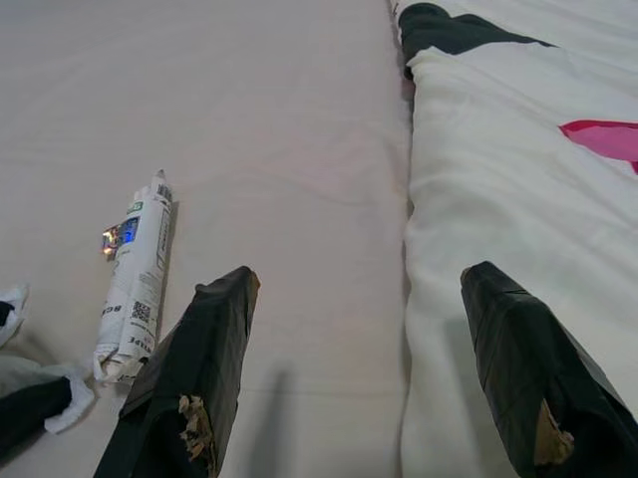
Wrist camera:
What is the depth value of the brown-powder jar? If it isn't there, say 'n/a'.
n/a

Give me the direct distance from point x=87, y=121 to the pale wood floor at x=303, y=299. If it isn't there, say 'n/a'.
n/a

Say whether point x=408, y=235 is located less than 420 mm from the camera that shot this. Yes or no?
Yes.

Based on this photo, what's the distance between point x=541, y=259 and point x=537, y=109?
I get 124 mm.

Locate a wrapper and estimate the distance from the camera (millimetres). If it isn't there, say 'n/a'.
x=136, y=284, 204 mm

